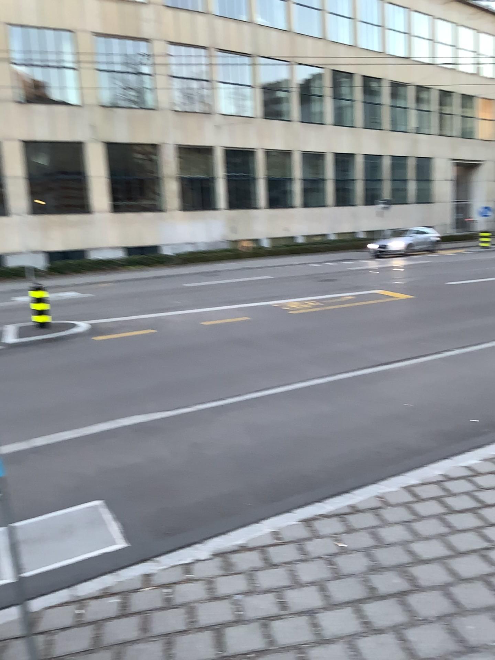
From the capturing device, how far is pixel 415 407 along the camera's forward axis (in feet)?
15.8

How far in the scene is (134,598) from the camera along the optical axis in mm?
2521

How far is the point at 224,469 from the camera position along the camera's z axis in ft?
12.8

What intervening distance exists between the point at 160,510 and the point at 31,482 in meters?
1.15

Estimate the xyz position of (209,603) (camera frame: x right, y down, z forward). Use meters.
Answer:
(-0.17, 1.25, 2.43)

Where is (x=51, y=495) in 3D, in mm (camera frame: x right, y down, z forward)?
(-1310, 1158, 3680)

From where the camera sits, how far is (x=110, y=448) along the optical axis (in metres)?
4.48

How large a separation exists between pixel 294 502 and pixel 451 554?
38.3 inches

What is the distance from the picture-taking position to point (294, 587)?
2.49m

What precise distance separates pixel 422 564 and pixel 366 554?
27 cm

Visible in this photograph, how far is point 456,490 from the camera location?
129 inches

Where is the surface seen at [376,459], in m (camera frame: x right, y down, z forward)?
(0.91, 0.96, 3.85)

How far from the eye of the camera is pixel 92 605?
8.17 feet

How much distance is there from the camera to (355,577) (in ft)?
8.28

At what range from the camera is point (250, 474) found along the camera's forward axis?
377 cm
